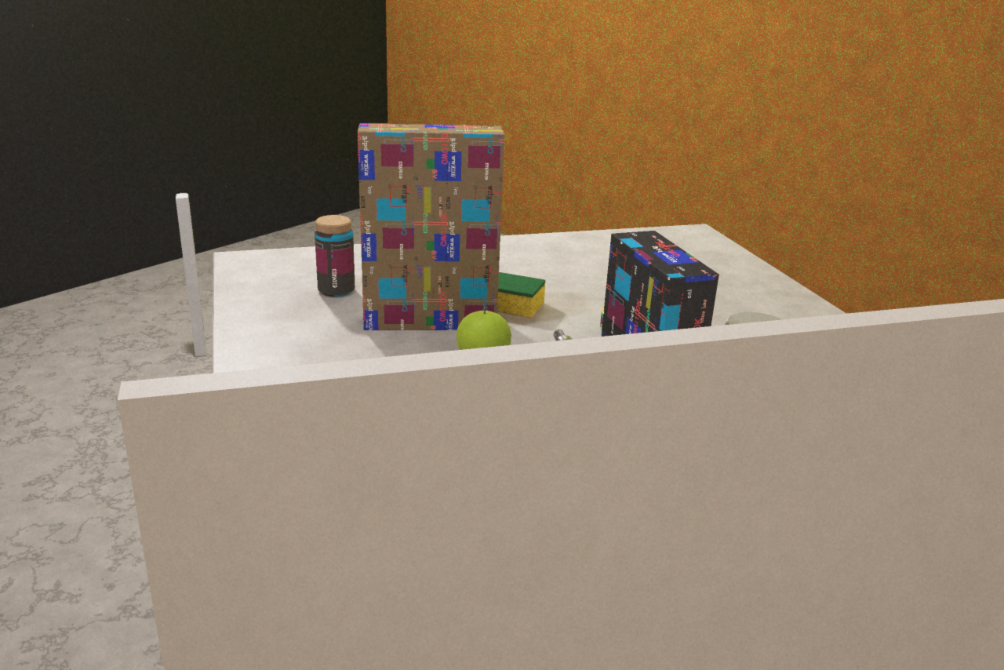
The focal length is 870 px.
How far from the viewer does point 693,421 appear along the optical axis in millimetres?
557

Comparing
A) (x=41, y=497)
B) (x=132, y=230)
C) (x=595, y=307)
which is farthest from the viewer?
(x=132, y=230)

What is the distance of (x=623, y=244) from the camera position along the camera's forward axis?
1.07 m

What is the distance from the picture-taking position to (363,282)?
126.9 cm

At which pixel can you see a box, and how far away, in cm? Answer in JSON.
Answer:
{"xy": [429, 223], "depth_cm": 124.0}

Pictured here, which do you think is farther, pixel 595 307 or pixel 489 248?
pixel 595 307

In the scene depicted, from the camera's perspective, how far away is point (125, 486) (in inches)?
86.51

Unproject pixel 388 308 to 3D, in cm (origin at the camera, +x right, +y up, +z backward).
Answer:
(-16.9, 3.9, -129.0)

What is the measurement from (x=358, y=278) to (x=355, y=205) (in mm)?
2952

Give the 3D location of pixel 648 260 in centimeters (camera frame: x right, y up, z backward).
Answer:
(17.1, 8.7, -101.2)

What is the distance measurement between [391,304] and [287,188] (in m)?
2.88

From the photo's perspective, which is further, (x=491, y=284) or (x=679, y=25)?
(x=679, y=25)

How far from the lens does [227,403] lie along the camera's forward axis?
1.506 feet

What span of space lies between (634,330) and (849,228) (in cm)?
231.3

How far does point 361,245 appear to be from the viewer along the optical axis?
1.25 meters

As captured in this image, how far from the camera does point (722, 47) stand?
10.367 ft

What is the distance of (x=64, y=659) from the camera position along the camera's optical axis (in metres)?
1.68

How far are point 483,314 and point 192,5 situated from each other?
2.76 metres
